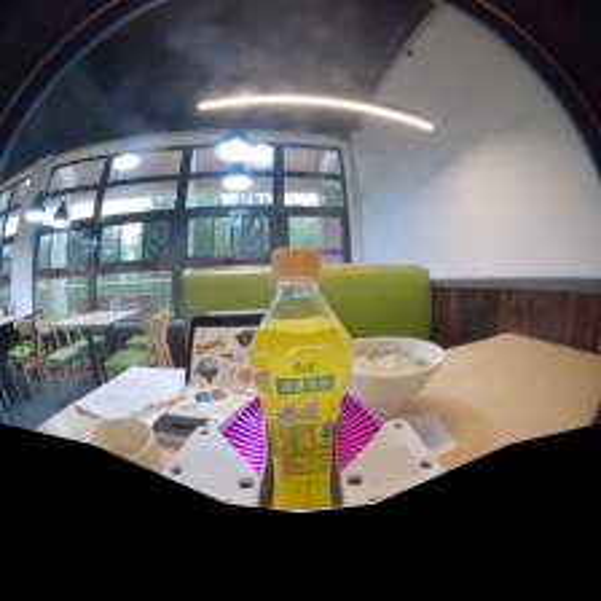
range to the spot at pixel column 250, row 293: 108.0 centimetres
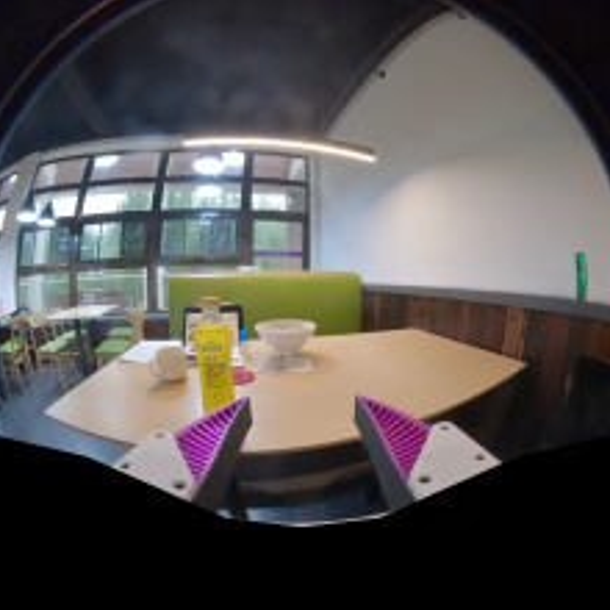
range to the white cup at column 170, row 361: 50.7 centimetres
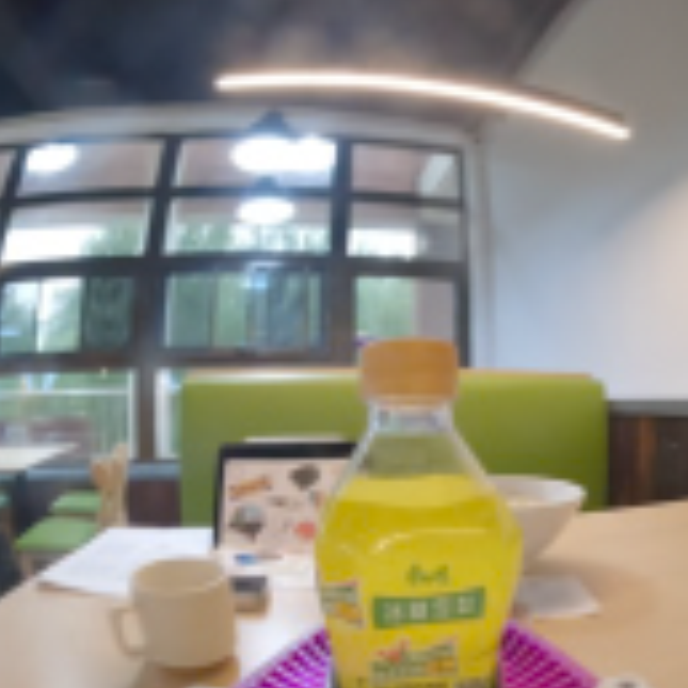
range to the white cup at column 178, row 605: 27.7 centimetres
